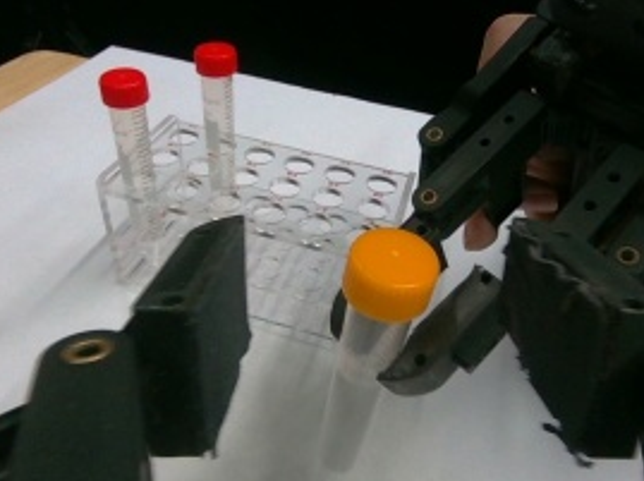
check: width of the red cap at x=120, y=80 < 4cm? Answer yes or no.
yes
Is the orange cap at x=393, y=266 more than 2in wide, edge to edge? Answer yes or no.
no
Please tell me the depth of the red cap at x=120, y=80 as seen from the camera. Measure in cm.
roughly 23.2cm
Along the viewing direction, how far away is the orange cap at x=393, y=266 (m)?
roughly 0.115m
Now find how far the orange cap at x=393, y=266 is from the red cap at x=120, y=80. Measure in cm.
roughly 17.7cm
